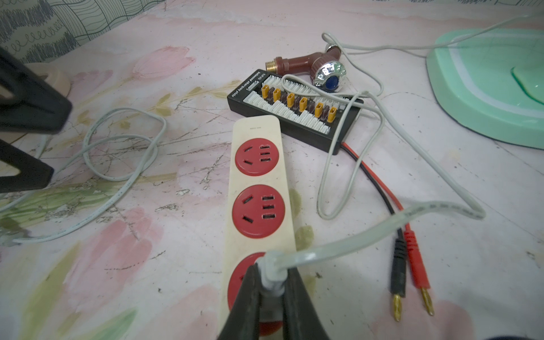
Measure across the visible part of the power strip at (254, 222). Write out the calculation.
Real size ~ 4.6 cm
Edges: (226, 220), (292, 225)
Size in the image = sqrt((292 - 226)**2 + (225 - 220)**2) = 66 px
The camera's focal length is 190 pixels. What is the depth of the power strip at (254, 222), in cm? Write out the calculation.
Depth = focal length * real size / size in the image = 190 * 4.6 / 66 = 13.2 cm
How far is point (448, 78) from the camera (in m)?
0.210
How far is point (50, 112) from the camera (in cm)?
7.7
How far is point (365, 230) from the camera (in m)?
0.142
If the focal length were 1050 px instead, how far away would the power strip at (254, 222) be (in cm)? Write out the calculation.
Depth = focal length * real size / size in the image = 1050 * 4.6 / 66 = 73.2 cm
